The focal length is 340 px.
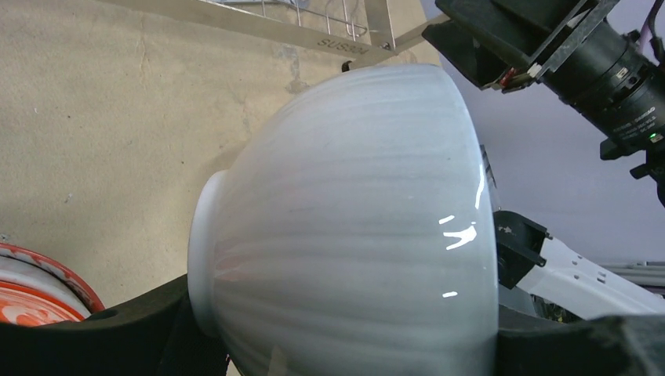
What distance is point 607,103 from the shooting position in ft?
0.85

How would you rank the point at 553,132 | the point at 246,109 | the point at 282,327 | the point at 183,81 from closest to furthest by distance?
1. the point at 282,327
2. the point at 183,81
3. the point at 246,109
4. the point at 553,132

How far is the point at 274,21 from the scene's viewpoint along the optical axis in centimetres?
32.1

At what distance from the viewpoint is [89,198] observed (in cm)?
22.8

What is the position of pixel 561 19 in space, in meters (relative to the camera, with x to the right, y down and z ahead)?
(0.144, -0.111, 0.215)

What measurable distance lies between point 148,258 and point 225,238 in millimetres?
215

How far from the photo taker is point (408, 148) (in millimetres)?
63

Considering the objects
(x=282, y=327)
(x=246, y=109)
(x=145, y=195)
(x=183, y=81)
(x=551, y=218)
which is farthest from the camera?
(x=551, y=218)

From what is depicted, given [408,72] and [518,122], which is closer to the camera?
[408,72]

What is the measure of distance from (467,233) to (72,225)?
0.846 feet

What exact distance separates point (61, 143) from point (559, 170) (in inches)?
27.94

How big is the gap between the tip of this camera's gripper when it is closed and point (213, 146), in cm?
18.9

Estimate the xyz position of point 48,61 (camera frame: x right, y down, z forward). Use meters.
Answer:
(-0.191, -0.086, 0.220)

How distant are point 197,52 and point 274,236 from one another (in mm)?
283

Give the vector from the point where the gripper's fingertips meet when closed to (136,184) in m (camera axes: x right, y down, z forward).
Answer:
(-0.143, -0.030, 0.101)

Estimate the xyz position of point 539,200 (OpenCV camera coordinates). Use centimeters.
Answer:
(40.4, 1.8, 66.8)

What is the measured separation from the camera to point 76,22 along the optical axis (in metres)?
0.23

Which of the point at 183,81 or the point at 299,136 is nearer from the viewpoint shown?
the point at 299,136

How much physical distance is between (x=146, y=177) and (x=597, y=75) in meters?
0.35

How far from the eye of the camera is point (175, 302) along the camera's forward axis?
2.95 inches

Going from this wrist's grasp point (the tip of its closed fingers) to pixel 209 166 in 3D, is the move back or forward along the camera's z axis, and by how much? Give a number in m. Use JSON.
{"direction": "forward", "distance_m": 0.143}

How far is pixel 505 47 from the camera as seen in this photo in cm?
22.9

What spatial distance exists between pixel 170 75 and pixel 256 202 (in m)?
0.26

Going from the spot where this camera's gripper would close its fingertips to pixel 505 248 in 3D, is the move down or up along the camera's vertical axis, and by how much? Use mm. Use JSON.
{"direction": "down", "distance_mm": 41}

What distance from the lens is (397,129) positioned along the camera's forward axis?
0.217ft

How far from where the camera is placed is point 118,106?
24.6 centimetres

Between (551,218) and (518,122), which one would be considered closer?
(518,122)
